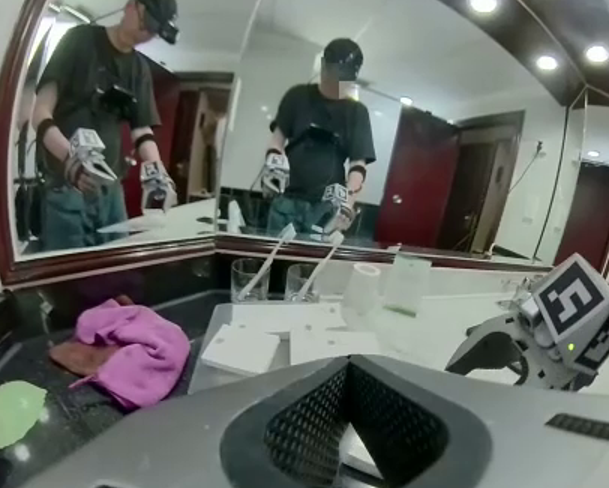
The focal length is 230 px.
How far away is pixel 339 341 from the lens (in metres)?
0.330

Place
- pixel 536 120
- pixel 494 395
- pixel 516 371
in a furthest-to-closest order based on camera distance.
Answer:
pixel 536 120, pixel 516 371, pixel 494 395

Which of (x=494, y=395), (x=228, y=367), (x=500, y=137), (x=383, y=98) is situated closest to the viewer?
(x=494, y=395)

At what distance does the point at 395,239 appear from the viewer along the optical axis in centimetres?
204.6

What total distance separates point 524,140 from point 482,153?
0.472 meters

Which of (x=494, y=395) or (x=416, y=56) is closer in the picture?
(x=494, y=395)

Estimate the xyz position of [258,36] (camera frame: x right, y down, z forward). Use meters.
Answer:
(-0.421, -1.593, 1.402)

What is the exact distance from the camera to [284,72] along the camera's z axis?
1.534 m

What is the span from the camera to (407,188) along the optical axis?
191.3 cm

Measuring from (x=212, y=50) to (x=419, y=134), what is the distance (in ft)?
6.819

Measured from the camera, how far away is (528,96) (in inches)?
38.93

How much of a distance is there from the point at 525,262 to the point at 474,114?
1.657m

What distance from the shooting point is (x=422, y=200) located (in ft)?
6.438

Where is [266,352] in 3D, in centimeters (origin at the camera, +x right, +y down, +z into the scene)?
(-5.1, 13.7, 27.6)

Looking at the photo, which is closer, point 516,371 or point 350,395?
point 350,395

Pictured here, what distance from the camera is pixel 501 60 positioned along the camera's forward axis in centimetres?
87.9

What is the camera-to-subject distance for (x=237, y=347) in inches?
10.99

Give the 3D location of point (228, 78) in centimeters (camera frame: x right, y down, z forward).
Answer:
(-81.1, -162.9, 196.3)

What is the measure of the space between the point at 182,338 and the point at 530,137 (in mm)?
2104

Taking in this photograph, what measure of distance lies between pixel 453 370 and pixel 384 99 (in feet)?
7.255

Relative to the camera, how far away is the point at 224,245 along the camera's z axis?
480mm

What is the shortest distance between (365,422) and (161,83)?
8.676 feet
